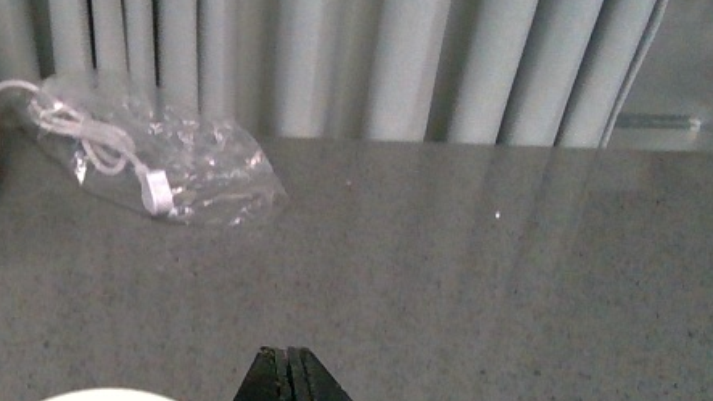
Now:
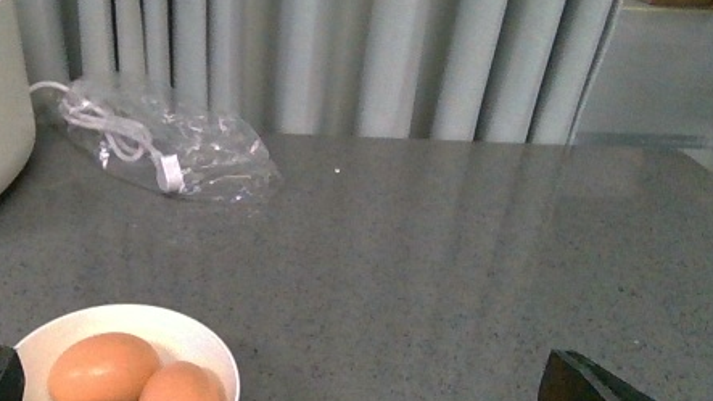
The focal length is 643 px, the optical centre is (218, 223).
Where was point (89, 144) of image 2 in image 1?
[63, 153]
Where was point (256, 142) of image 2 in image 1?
[257, 154]
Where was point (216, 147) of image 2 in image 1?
[210, 161]
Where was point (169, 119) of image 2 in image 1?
[156, 130]
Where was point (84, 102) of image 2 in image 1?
[57, 104]
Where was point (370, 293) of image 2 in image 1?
[400, 345]
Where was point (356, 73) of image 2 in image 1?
[365, 68]
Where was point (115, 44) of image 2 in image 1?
[91, 37]
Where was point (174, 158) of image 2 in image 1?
[162, 175]
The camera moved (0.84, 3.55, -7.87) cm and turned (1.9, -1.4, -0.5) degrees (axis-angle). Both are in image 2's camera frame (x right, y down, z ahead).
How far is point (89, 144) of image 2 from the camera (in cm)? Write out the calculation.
Match in image 1: (63, 153)
Lens distortion: small
Without the rotation = (63, 153) rotated by (-1.9, 1.4, 0.5) degrees = (80, 174)
Disparity in y = 174 - 144 = 30 px
Pixels from centre = 174 - 223 = -49 px
Depth = (focal length * move down - pixels from centre * move ahead) / disparity = (643 * 3.55 - (-49) * (-7.87)) / 30 = (2282.65 - 385.63) / 30 = 1897.02 / 30 = 63.2 cm
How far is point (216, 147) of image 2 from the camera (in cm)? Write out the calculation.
Match in image 1: (210, 161)
Lens distortion: small
Without the rotation = (210, 161) rotated by (-1.9, 1.4, 0.5) degrees = (226, 182)
Disparity in y = 182 - 147 = 35 px
Pixels from centre = 182 - 223 = -41 px
Depth = (focal length * move down - pixels from centre * move ahead) / disparity = (643 * 3.55 - (-41) * (-7.87)) / 35 = (2282.65 - 322.67) / 35 = 1959.98 / 35 = 56.0 cm
